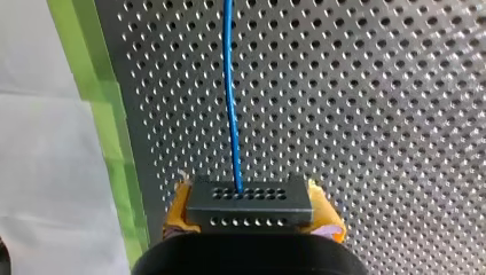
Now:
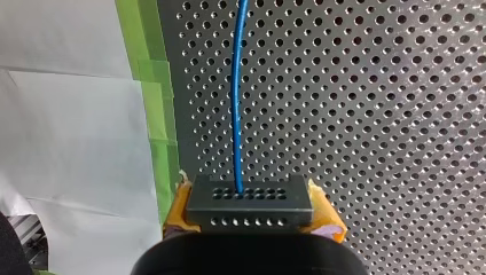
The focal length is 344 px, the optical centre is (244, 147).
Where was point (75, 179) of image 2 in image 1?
[29, 194]
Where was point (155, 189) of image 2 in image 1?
[114, 205]
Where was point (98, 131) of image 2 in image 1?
[48, 149]
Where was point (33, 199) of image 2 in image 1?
out of view
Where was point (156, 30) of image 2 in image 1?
[101, 51]
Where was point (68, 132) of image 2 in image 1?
[17, 150]
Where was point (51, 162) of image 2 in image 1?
[2, 178]
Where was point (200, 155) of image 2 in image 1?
[158, 173]
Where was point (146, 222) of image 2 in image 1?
[107, 236]
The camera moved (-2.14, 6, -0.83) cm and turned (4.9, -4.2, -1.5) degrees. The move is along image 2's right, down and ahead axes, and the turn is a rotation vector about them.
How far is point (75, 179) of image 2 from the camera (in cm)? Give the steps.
Same point in image 1: (29, 194)
Lens distortion: small
Without the rotation = (29, 194) rotated by (-4.9, 4.2, 1.5) degrees = (58, 217)
Shift in y = 217 - 179 = 38 px
Pixels from centre = 217 - 147 = 70 px
Depth = (focal length × move down - pixels from centre × move ahead) / shift = (344 × 6 - 70 × (-0.83)) / 38 = (2064 - (-58.1)) / 38 = 2122.1 / 38 = 55.8 cm
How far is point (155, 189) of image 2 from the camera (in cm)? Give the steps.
Same point in image 1: (114, 205)
Lens distortion: small
Without the rotation = (114, 205) rotated by (-4.9, 4.2, 1.5) degrees = (138, 231)
Shift in y = 231 - 189 = 42 px
Pixels from centre = 231 - 147 = 84 px
Depth = (focal length × move down - pixels from centre × move ahead) / shift = (344 × 6 - 84 × (-0.83)) / 42 = (2064 - (-69.72)) / 42 = 2133.72 / 42 = 50.8 cm
